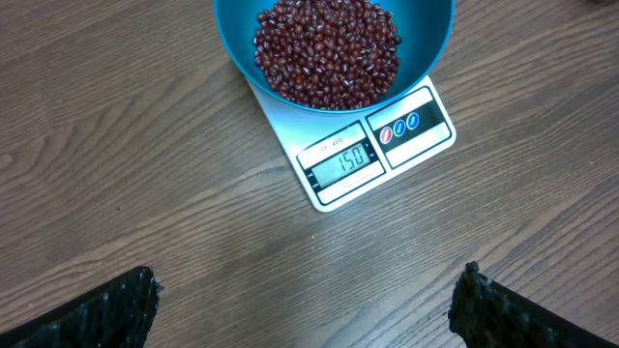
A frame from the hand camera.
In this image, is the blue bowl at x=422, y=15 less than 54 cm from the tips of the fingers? yes
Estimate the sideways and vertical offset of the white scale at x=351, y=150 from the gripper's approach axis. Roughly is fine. Shift 4 cm to the right and 4 cm down.
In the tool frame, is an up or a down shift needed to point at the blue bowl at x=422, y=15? For pointing at the blue bowl at x=422, y=15, the required vertical shift in the end effector's frame is up.
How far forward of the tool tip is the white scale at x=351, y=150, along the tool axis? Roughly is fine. 20 cm ahead.
